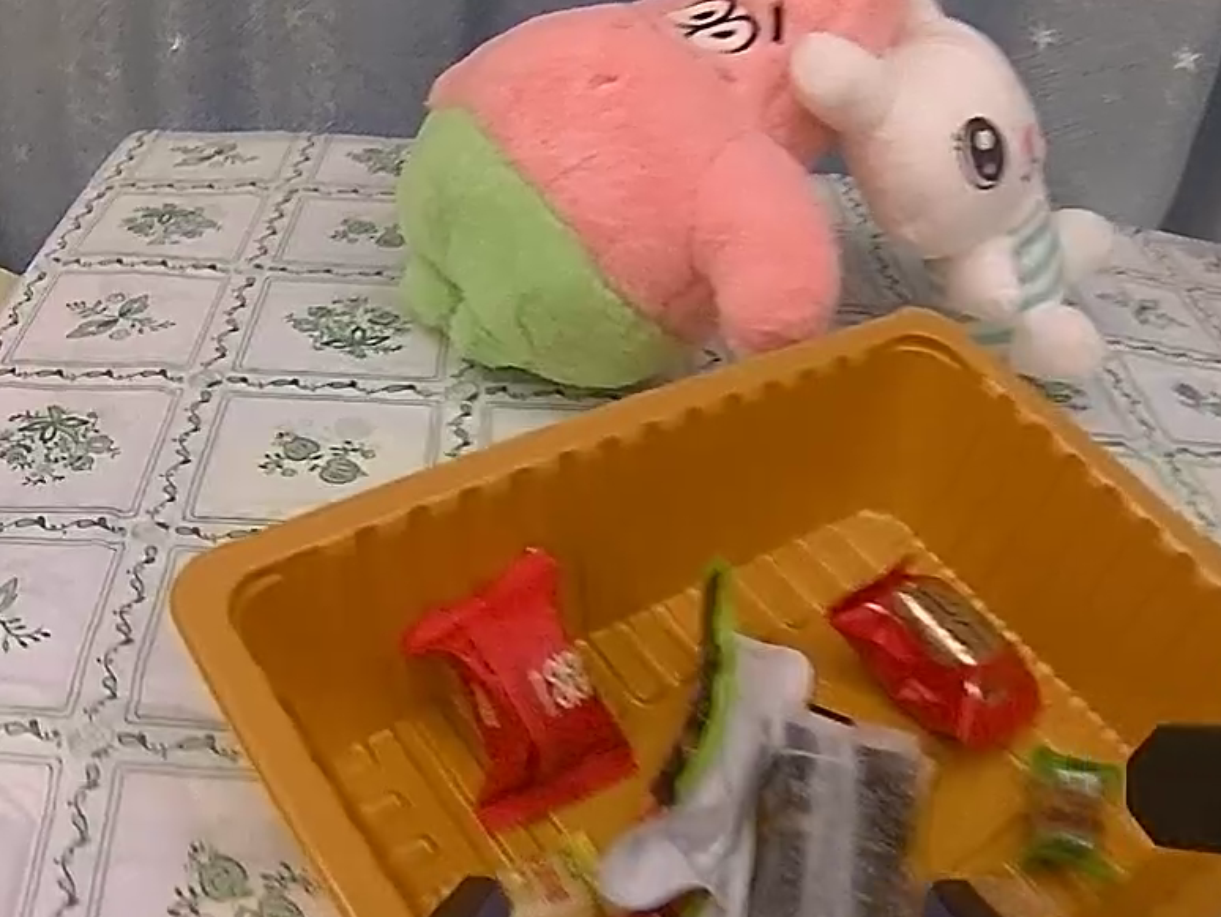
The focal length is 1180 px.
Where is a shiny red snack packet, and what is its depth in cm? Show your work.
Location: (551, 739)
Endpoints: (474, 594), (569, 800)
Span in pixels = sqrt((569 - 474)^2 + (800 - 594)^2) = 227 px
Real span ≈ 6.1 cm
Depth = focal length * real span / span in pixels = 1180 * 6.1 / 227 = 31.7 cm
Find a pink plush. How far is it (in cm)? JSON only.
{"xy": [655, 120], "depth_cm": 38.3}
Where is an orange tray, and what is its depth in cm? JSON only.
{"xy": [847, 455], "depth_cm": 39.7}
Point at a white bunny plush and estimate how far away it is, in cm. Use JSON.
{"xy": [936, 120], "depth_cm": 42.1}
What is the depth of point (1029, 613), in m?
0.39
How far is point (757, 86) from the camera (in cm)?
41.4
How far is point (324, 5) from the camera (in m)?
0.70
